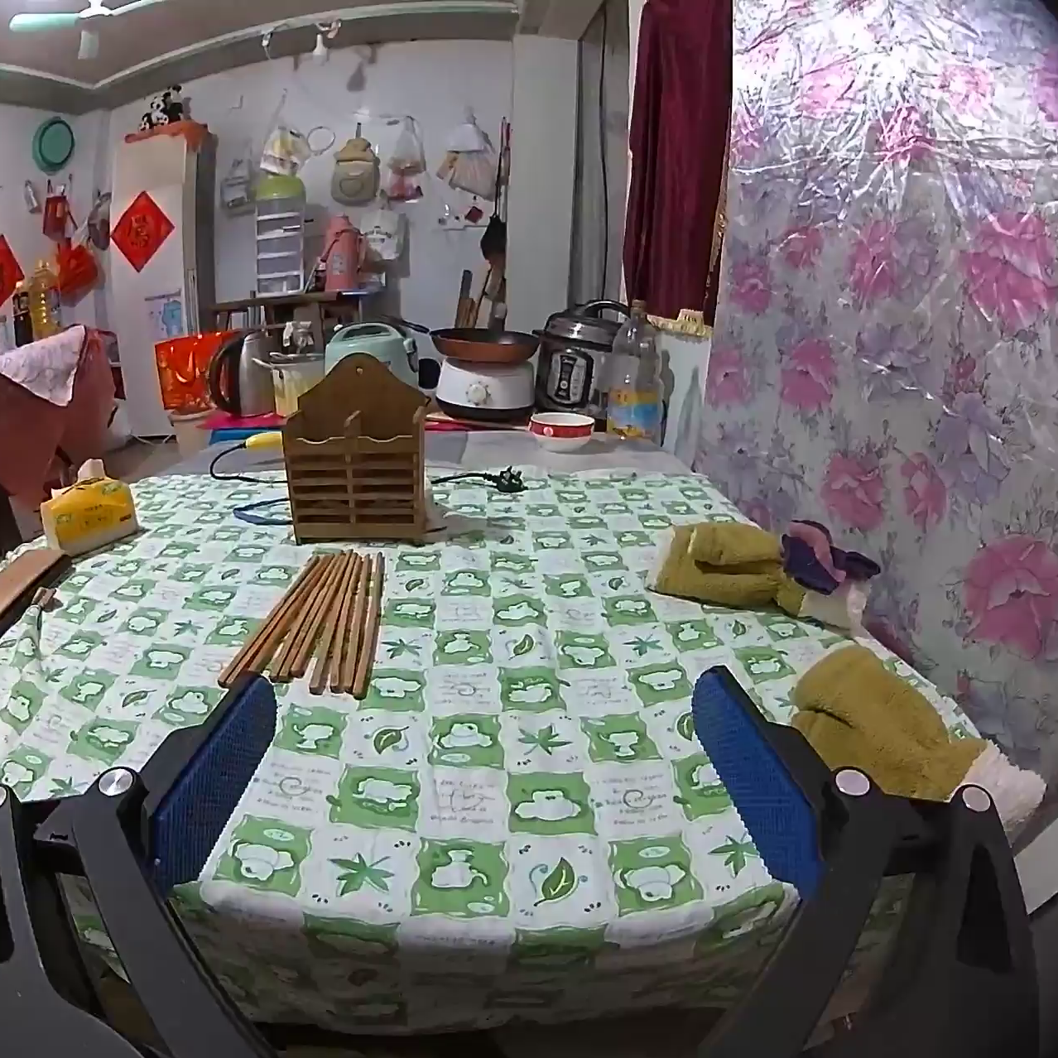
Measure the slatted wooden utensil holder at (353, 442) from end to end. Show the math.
True size: about 20.4 cm
Edge pixels: (355, 353), (355, 538)
Apparent size = 538 - 353 = 185 px
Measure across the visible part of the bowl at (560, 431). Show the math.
True size: about 11.4 cm
Edge pixels: (531, 432), (593, 432)
Apparent size = 593 - 531 = 62 px
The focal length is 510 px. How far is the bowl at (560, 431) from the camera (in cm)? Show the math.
Distance = focal length * true size / apparent size = 510 * 11.4 / 62 = 93.8 cm
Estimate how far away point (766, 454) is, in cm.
69.8
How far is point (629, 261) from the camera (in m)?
1.146
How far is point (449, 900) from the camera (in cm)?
18.6
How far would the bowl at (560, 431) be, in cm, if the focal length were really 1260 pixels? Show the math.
Distance = focal length * true size / apparent size = 1260 * 11.4 / 62 = 231.7 cm
